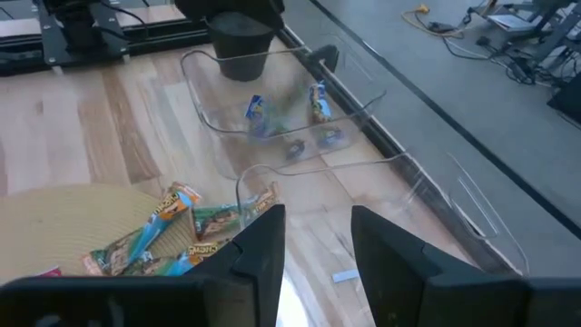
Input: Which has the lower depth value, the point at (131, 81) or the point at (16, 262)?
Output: the point at (16, 262)
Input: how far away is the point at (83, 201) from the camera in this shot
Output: 14.3 in
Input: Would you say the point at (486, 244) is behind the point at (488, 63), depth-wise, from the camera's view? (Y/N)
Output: N
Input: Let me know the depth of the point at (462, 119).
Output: 81.2 in
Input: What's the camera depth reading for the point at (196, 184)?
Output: 15.7 in
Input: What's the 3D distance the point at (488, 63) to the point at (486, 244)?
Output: 112.2 in
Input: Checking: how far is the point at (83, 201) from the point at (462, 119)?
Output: 89.4 in
